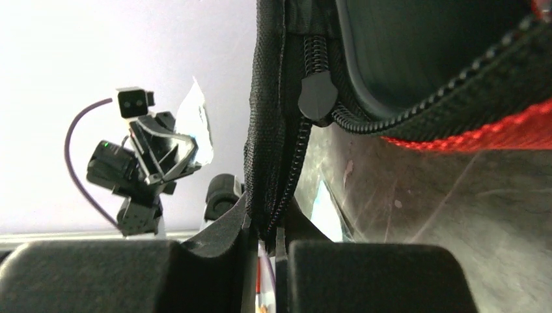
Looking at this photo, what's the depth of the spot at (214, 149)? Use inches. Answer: Looks like 31.6 in.
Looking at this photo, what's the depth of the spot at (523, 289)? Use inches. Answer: Looks like 4.4 in.
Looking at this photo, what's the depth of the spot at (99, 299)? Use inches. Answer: Looks like 1.1 in.
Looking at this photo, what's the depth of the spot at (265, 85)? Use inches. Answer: Looks like 3.7 in.
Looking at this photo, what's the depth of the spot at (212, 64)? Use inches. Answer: Looks like 28.4 in.
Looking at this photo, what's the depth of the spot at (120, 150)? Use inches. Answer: Looks like 17.7 in.
